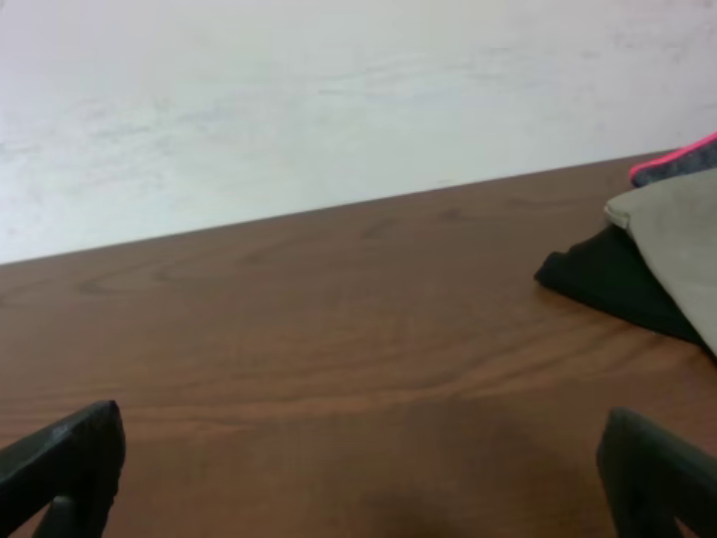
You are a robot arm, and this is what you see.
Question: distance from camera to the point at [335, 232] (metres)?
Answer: around 0.554 metres

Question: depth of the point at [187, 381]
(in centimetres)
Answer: around 37.9 centimetres

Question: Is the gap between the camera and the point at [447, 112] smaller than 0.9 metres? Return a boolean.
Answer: true

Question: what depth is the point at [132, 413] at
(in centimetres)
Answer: around 36.0 centimetres

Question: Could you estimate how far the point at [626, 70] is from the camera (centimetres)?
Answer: around 52.9 centimetres

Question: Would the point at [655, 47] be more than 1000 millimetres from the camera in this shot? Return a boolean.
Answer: false

